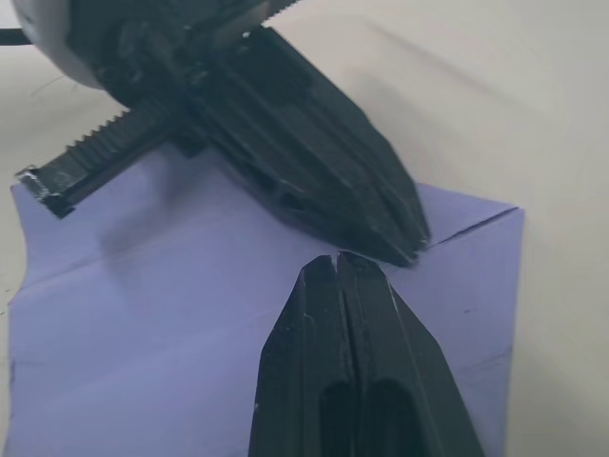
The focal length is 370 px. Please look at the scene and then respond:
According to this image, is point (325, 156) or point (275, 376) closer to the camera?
point (275, 376)

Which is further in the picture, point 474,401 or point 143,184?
point 143,184

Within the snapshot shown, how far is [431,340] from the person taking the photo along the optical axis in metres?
0.067

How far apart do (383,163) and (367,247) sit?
2.1 cm

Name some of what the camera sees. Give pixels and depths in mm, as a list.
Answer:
- paper (144, 315): 101 mm

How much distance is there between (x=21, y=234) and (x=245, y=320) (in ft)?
0.247

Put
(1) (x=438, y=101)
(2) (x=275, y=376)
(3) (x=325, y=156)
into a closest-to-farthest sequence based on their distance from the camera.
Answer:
(2) (x=275, y=376) < (3) (x=325, y=156) < (1) (x=438, y=101)

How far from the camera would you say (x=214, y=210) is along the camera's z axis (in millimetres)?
110

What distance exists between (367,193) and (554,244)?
54 mm

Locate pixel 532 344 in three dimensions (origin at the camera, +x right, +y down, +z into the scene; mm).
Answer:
(52, 27, 84)

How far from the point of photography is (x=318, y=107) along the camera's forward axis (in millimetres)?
93

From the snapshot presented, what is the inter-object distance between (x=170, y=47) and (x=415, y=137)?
3.12 inches

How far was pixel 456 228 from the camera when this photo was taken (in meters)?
0.100

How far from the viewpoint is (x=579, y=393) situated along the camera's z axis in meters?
0.079

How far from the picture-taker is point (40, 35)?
0.293 feet

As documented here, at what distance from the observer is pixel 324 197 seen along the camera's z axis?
8.7cm

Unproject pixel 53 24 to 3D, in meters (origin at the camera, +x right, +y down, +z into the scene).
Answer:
(-0.060, -0.047, 0.087)

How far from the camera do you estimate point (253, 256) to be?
0.105 m
